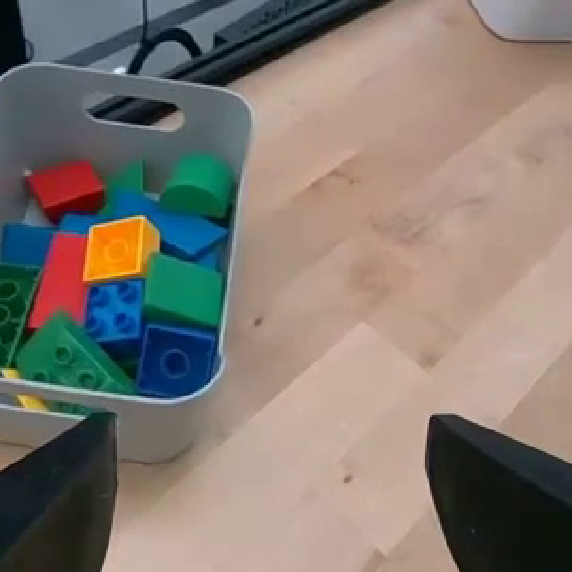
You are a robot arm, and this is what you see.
Side to side, the width of the green block @ column 184, row 286 is about 1.5 inches.
